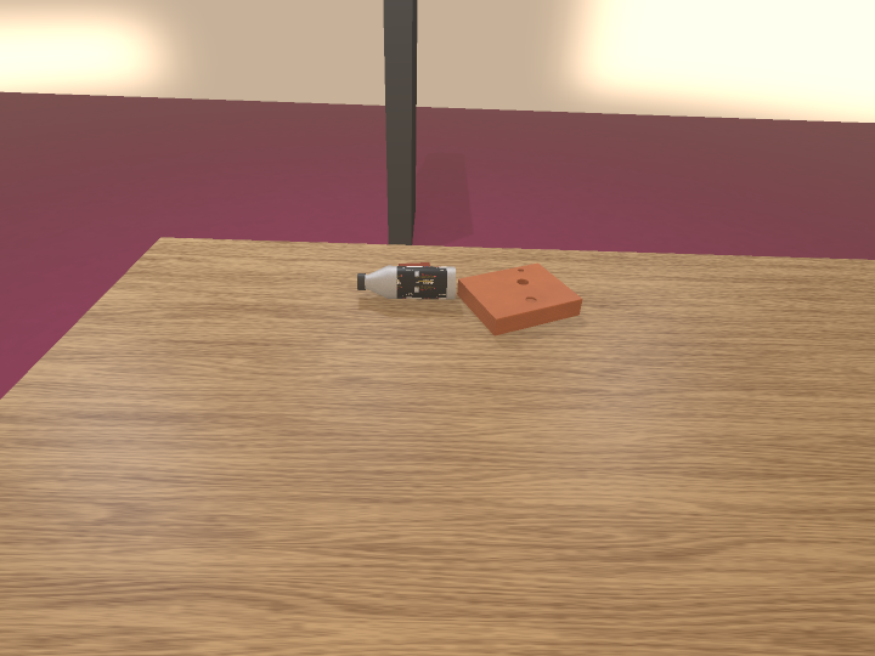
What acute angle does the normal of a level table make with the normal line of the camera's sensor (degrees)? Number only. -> 55
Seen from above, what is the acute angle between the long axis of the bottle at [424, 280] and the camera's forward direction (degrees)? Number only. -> 87
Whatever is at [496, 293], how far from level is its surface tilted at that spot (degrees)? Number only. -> 0
